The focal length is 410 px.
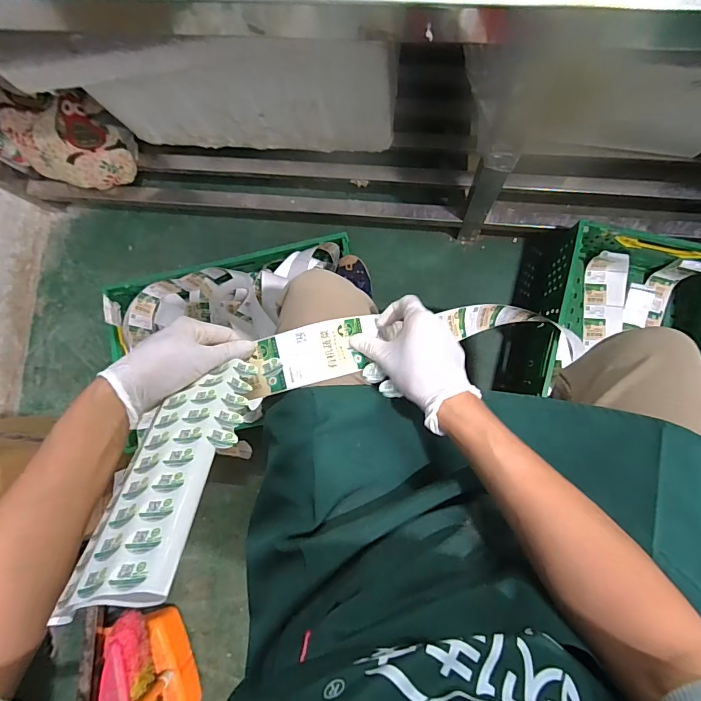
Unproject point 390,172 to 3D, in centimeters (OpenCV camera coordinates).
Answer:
(11.1, -48.7, 111.4)

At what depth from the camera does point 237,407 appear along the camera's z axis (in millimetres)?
372

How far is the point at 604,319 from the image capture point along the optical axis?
1.083 metres

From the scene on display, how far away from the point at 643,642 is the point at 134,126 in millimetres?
1327

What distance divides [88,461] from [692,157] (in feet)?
4.345

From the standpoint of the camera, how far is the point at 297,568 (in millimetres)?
378

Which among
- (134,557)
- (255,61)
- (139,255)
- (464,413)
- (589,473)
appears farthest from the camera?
(139,255)

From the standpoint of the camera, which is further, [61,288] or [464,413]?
[61,288]

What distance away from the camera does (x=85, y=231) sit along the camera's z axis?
53.48 inches

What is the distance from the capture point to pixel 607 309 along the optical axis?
3.576 feet

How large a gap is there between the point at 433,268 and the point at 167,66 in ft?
2.490

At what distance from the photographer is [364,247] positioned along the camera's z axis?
1190 millimetres

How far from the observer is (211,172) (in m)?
1.216

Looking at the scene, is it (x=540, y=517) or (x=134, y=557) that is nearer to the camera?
(x=134, y=557)

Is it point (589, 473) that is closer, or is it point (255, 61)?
point (589, 473)

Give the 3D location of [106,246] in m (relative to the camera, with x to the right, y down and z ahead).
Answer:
(-0.755, -0.325, 1.328)

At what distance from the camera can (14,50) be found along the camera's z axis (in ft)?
2.428

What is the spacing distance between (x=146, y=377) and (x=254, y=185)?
3.289ft

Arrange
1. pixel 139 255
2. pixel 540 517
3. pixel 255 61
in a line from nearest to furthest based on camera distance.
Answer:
pixel 540 517
pixel 255 61
pixel 139 255

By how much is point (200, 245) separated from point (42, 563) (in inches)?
44.96

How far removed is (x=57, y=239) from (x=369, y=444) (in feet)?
4.645

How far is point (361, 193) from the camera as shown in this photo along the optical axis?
3.941 ft

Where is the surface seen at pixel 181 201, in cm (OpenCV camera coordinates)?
(-48.6, -43.3, 122.3)
